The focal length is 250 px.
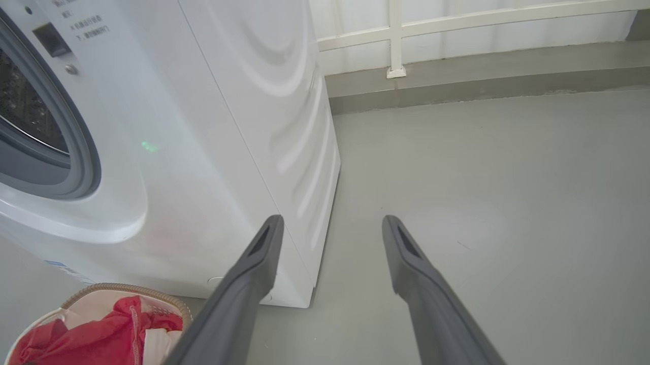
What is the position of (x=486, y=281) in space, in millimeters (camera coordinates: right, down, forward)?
(300, 145, 461)

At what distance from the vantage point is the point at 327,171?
2.032 ft

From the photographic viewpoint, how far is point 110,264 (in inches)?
18.13

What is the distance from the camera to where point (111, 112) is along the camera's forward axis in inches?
7.95

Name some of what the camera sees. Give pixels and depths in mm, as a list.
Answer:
- washer (213, 126): 222 mm
- white rail (396, 35): 933 mm

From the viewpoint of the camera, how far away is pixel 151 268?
0.438 meters

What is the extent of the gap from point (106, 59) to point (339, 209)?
55.0cm

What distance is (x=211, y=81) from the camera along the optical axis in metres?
0.220

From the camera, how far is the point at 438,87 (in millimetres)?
913

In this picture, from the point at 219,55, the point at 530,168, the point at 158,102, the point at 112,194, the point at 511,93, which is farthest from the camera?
the point at 511,93

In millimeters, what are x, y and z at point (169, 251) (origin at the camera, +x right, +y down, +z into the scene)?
(-236, 72, 370)

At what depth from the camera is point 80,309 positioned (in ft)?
1.451

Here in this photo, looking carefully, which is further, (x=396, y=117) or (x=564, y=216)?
(x=396, y=117)

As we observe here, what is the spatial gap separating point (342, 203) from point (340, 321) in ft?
1.025

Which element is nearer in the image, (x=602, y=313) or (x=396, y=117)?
(x=602, y=313)

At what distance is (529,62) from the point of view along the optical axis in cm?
88.9

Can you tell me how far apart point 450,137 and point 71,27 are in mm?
871

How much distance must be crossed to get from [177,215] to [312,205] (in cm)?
25.2
